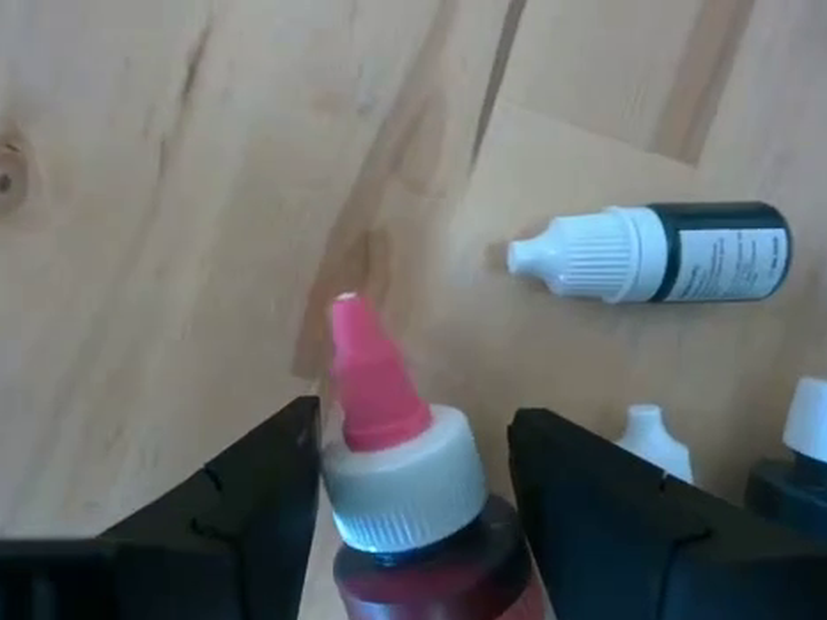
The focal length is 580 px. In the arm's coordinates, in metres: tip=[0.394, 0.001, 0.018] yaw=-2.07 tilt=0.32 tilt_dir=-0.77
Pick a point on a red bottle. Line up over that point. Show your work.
Red bottle: pixel (406, 505)
Where the gripper would land: (419, 425)
Offset right in the picture: about -0.005 m
Offset up in the picture: about -0.007 m
Picture right, in the arm's axes = (cos(yaw), sin(yaw)) = (cos(-2.07), sin(-2.07)) = (-0.479, -0.878)
Picture up, in the arm's axes = (-sin(yaw), cos(yaw)) = (0.878, -0.479)
Move = offset right * picture right + offset up * picture up = -0.005 * (-0.479, -0.878) + (-0.007) * (0.878, -0.479) = (-0.004, 0.008) m
New position = tip + move = (0.394, 0.001) + (-0.004, 0.008) = (0.390, 0.009) m
Length of the move = sqrt((-0.004)^2 + 0.008^2) = 0.009 m
Lined up before moving (within 0.02 m)? 0.009 < 0.02, so yes
